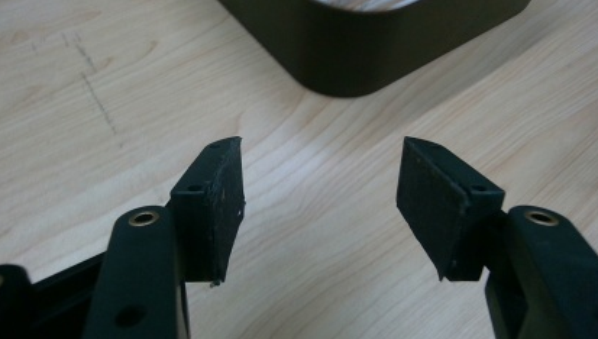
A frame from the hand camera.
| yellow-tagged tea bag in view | no |
